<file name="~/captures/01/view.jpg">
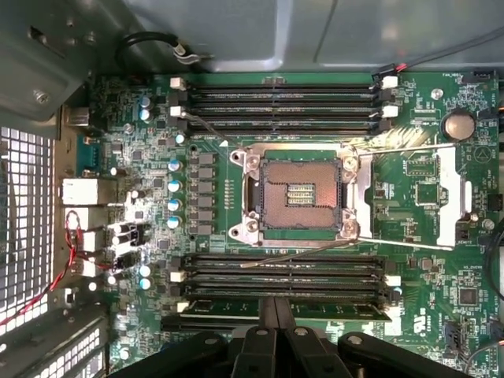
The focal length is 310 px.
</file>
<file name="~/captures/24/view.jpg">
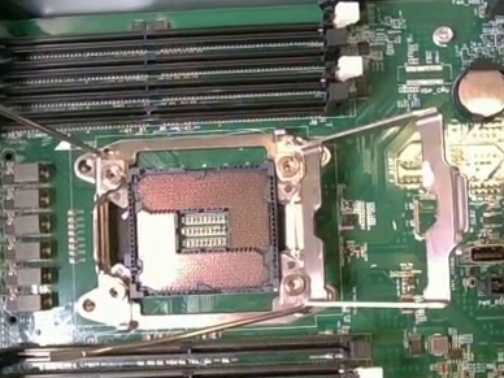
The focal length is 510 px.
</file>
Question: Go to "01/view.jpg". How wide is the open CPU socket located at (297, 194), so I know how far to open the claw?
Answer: About 8.6 centimetres

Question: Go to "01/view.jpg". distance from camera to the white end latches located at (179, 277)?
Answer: About 21.2 centimetres

